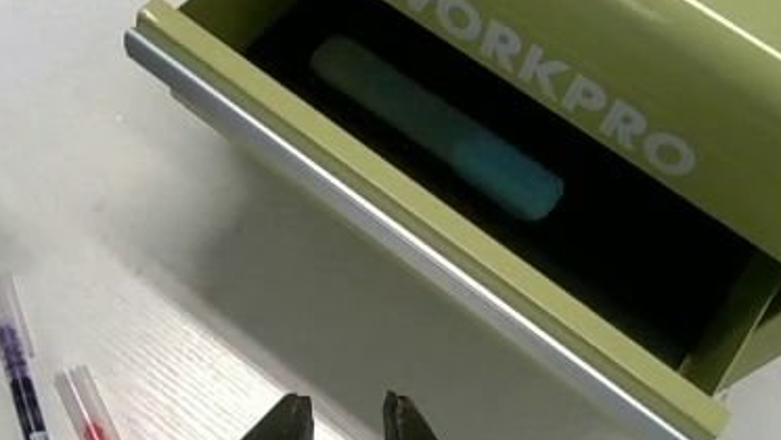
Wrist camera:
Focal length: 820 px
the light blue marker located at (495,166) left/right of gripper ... right
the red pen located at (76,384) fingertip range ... 26.1 centimetres
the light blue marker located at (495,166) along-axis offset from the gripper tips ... 17.8 centimetres
